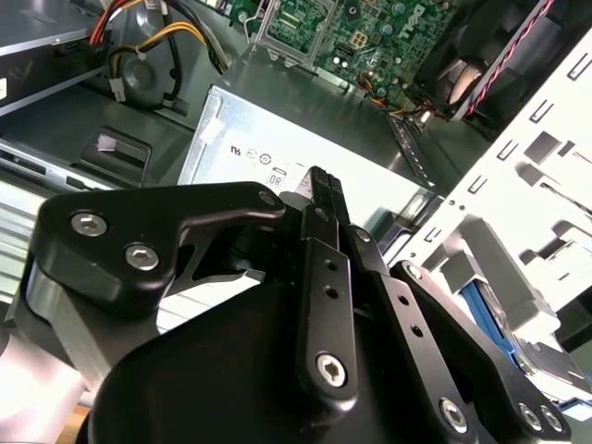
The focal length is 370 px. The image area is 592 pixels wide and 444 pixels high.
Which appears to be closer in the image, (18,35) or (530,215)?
(18,35)

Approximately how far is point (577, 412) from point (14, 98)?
1.672 feet

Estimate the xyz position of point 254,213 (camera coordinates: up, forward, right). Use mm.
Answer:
(2, 110, -12)

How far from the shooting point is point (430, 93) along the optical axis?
0.783 ft

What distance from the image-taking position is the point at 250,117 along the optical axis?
19.4 cm

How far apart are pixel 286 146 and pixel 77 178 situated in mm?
122

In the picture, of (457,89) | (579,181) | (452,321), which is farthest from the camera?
(579,181)

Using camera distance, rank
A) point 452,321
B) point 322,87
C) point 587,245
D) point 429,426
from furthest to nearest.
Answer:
point 587,245 → point 322,87 → point 452,321 → point 429,426

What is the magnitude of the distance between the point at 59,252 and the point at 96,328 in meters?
0.016

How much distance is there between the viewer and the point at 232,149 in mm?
205

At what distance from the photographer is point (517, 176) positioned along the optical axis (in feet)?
1.219

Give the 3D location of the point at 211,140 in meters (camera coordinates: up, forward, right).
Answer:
(0.044, 0.202, -0.046)

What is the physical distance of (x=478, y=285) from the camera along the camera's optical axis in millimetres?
399

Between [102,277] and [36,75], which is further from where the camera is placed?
[36,75]

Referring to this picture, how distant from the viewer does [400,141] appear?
270 millimetres

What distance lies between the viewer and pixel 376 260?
0.117 metres

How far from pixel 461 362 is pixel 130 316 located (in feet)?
0.271

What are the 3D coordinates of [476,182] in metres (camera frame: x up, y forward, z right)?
(0.020, 0.193, 0.097)

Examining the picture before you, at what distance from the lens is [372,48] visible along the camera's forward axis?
297 mm

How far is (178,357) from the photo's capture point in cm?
6.2

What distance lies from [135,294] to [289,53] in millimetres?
266

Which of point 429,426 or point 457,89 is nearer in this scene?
point 429,426

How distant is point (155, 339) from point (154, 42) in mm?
254
